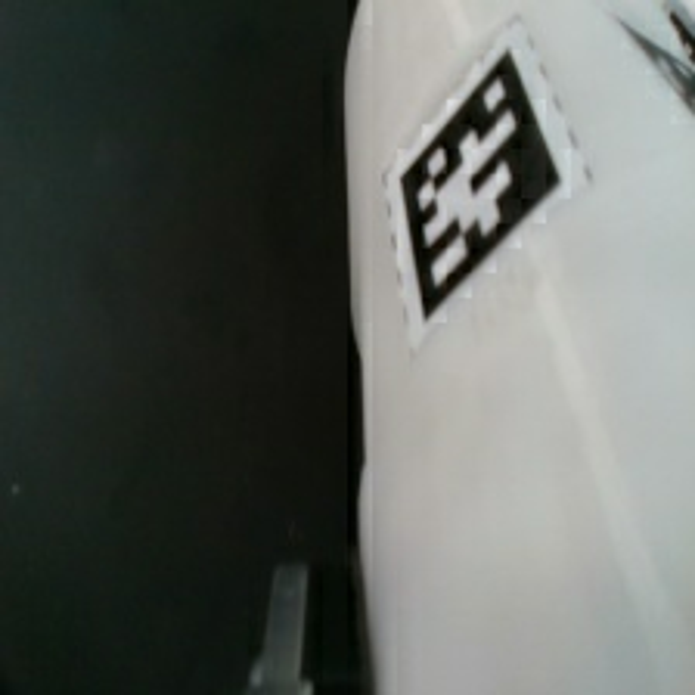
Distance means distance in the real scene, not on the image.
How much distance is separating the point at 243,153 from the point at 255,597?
79 mm

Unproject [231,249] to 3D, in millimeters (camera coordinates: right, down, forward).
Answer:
(-39, -17, 156)

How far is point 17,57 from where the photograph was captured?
15.1 cm

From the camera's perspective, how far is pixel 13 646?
0.128 m

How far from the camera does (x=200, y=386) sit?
148 mm

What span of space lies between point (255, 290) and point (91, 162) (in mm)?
54

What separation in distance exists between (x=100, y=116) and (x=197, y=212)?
0.034 meters

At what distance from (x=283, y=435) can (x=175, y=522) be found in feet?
0.111

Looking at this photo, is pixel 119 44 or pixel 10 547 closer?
pixel 10 547

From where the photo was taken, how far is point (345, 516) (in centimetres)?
15.0

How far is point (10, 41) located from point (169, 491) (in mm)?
94

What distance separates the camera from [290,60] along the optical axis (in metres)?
0.170

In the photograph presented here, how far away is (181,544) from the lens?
0.459 feet

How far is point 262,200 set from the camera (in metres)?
0.161

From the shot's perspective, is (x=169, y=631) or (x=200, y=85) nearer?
(x=169, y=631)

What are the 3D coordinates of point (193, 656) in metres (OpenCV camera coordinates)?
(-0.044, 0.049, 0.136)

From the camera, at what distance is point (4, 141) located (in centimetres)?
14.7

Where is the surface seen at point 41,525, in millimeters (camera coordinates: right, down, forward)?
(-85, 28, 134)

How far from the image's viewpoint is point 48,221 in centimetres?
14.6

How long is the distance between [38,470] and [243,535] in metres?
0.057
